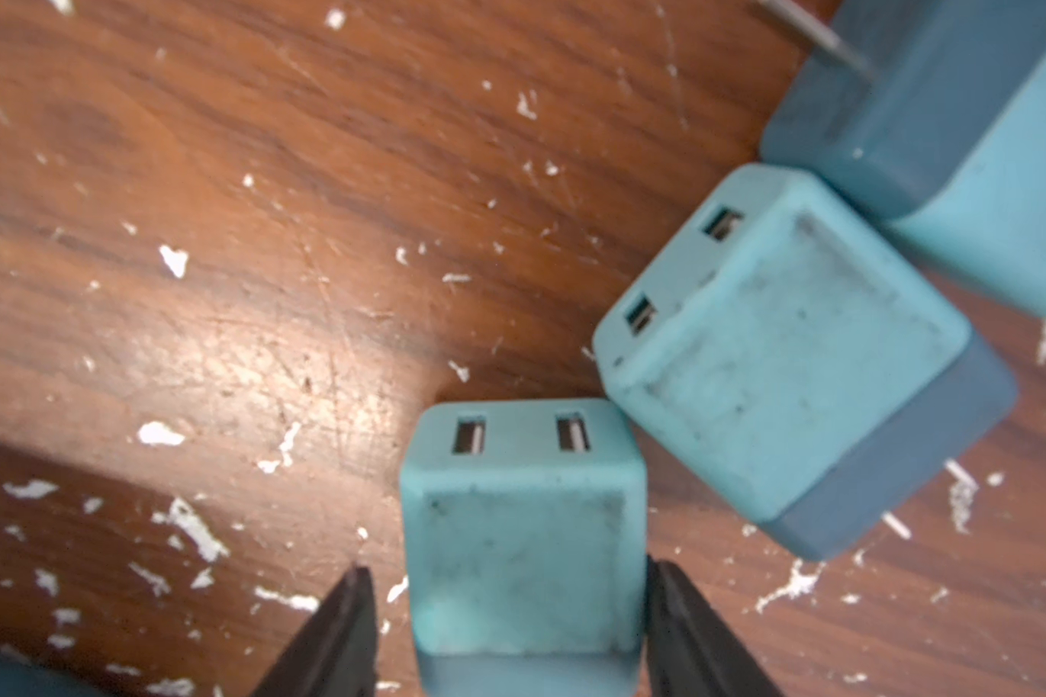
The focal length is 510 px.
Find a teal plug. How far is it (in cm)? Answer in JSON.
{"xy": [524, 483], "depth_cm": 7.9}
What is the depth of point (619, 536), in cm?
8.1
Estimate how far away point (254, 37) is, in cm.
8.6
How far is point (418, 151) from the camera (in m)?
0.09
